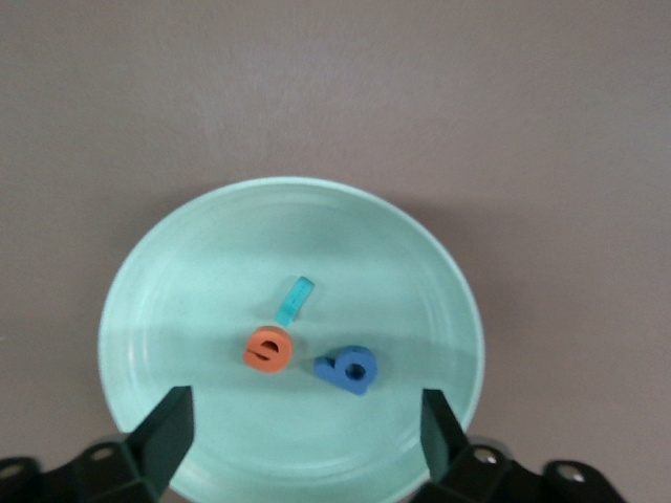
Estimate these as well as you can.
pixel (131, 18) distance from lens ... 19.5 cm
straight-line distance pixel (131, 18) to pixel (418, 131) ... 15.2 cm
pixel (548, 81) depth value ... 20.5 cm
